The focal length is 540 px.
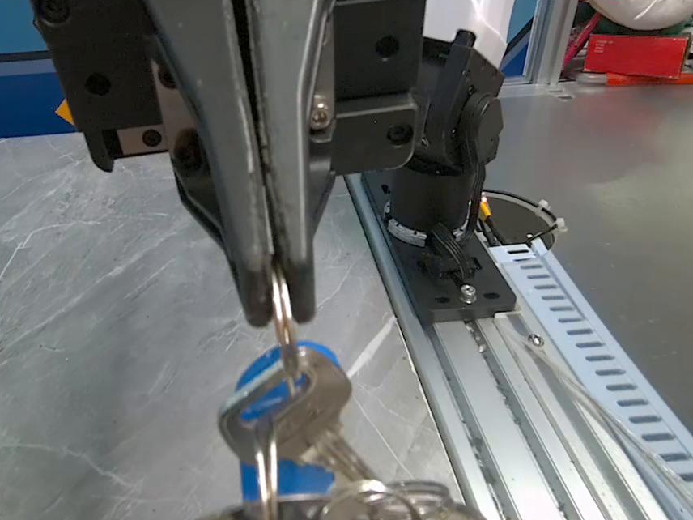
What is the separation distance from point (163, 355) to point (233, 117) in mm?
285

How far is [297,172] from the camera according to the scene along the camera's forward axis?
0.09 m

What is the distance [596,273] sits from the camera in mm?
439

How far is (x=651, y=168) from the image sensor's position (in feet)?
1.86

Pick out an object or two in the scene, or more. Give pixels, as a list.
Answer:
- split rings (265, 490)
- tiny ring (284, 328)
- blue-tagged key (295, 402)

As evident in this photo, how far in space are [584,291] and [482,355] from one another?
4.09 inches

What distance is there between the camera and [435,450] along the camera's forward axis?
0.31 meters

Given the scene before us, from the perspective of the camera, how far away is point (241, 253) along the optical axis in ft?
0.29

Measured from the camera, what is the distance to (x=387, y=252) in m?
0.45

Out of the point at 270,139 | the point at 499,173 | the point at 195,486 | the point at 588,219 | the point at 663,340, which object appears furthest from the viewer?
the point at 499,173

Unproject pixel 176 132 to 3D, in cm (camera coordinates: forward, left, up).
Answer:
(14.0, 4.6, 3.2)

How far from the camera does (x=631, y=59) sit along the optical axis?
708mm

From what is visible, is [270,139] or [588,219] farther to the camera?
[588,219]

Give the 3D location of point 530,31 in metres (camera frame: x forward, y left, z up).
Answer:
(0.715, -0.228, 0.273)

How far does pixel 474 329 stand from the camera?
391 mm

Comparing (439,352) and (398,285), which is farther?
(398,285)

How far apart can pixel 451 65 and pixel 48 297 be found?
32.5cm

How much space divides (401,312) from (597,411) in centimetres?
12.7
